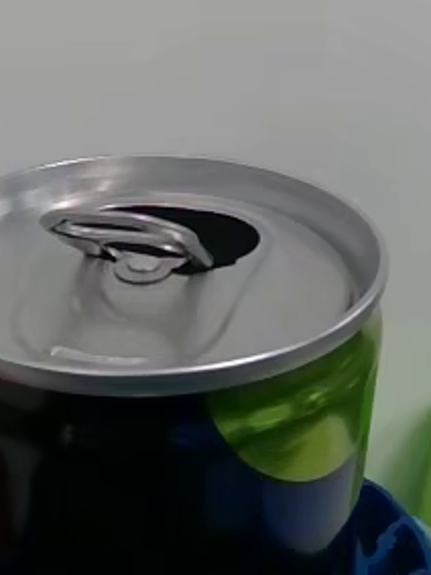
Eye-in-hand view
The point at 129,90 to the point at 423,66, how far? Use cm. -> About 15.2 centimetres.
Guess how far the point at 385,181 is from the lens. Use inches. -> 15.1 inches or so.
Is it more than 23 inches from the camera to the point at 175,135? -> No
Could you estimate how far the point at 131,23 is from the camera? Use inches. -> It's 11.5 inches away.
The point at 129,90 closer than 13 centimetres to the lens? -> No
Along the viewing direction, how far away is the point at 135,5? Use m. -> The depth is 0.291 metres.
